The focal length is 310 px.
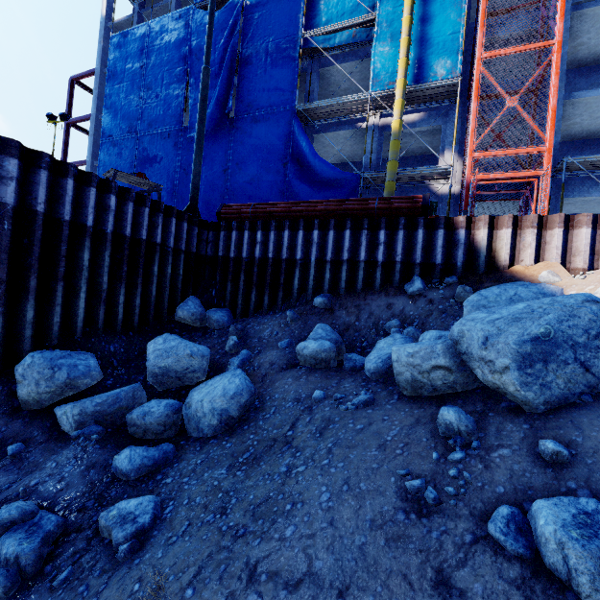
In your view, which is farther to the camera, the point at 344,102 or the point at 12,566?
the point at 344,102

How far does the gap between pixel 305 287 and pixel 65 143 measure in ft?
103

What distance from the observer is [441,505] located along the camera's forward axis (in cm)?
258

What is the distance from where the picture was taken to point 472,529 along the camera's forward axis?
2318 mm

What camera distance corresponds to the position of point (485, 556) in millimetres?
2123

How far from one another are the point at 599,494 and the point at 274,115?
1939 cm

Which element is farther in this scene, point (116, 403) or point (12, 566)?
point (116, 403)

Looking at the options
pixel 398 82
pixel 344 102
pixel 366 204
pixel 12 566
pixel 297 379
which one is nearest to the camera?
pixel 12 566

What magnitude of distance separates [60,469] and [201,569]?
3051 mm

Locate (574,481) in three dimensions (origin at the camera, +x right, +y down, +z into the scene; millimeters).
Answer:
(2100, 1389, 2354)

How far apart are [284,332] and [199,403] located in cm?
339

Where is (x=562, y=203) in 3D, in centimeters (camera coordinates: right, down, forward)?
(1027, -379, 1205)

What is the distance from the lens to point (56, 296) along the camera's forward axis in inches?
264

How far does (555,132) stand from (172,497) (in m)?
19.0

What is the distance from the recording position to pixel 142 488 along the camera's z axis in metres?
4.26

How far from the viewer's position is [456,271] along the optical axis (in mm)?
7889

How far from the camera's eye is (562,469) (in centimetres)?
247

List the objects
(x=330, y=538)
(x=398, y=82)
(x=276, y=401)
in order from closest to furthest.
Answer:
1. (x=330, y=538)
2. (x=276, y=401)
3. (x=398, y=82)

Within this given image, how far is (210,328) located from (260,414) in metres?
4.89

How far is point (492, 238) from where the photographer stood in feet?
25.3

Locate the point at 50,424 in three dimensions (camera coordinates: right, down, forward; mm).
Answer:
(-4551, 2279, 5597)

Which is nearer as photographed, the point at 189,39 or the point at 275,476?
the point at 275,476

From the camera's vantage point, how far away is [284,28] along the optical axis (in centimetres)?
1719
